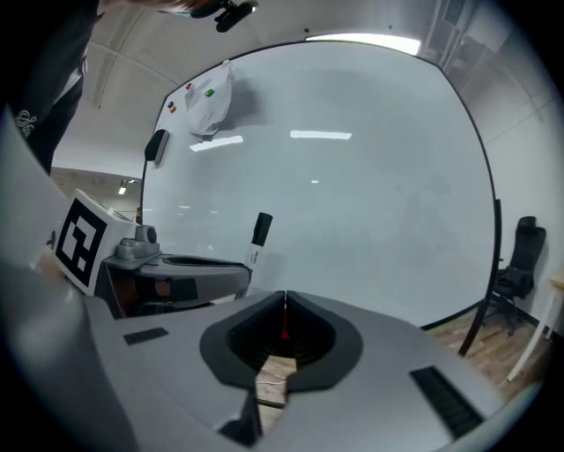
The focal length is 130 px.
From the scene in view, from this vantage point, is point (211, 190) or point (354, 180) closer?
point (354, 180)

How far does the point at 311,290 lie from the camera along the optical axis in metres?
0.239

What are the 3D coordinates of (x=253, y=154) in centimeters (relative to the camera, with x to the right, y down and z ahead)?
(-6.6, -15.3, 25.8)

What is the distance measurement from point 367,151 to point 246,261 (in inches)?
11.12

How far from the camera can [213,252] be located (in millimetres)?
283

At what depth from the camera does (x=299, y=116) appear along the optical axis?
0.237m

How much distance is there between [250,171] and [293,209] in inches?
4.79

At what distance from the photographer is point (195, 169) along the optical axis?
29.3 centimetres

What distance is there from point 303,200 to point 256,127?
0.661 ft

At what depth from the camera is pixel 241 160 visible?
26.5 centimetres

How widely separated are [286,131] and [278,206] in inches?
6.27

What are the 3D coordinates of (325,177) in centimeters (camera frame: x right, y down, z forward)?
(7.6, -8.9, 23.0)

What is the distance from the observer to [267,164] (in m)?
0.252

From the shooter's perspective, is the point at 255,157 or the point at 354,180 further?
the point at 255,157

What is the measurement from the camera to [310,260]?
0.239 m

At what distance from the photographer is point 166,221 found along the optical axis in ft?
1.055

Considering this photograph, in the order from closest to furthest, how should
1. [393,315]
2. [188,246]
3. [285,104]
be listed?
[393,315] → [285,104] → [188,246]

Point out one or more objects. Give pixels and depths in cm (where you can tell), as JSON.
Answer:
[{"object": "marker", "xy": [258, 237], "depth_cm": 14.8}, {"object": "black eraser", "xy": [159, 144]}, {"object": "office chair", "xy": [517, 261]}]
